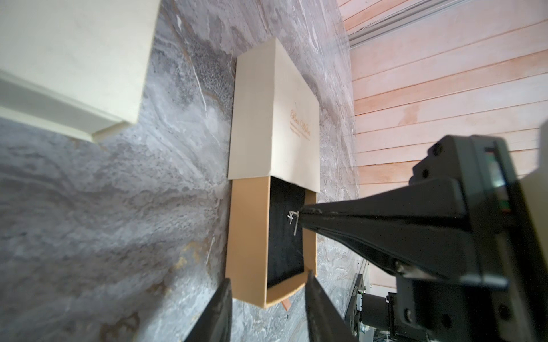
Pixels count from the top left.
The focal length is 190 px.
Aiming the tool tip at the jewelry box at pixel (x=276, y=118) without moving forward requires zero centimetres to the right and six centimetres up.
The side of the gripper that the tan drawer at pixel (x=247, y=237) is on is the left.
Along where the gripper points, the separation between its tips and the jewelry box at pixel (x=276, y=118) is six centimetres.
